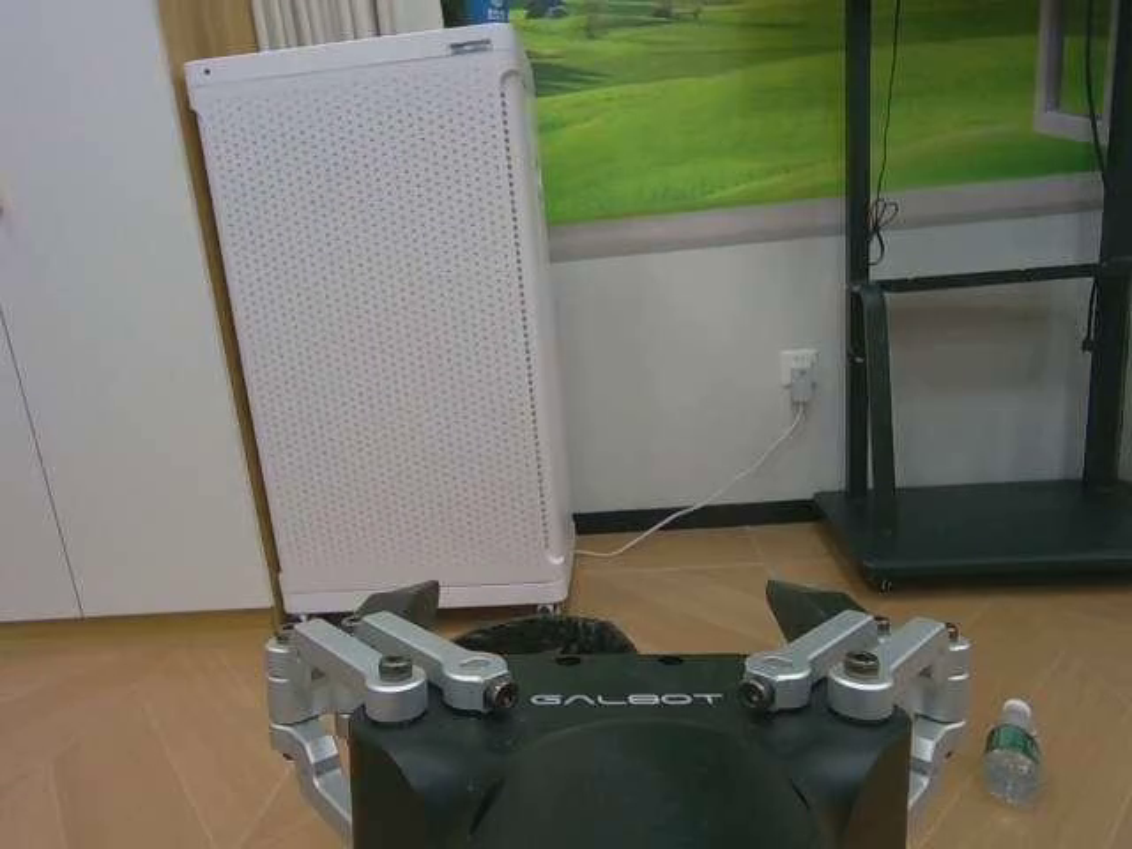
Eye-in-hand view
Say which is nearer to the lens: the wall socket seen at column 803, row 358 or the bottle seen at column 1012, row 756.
the bottle

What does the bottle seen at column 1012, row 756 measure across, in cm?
about 6.1 cm

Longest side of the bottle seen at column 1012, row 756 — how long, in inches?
about 5.4 in

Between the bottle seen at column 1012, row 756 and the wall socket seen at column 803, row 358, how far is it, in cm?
about 99.4 cm

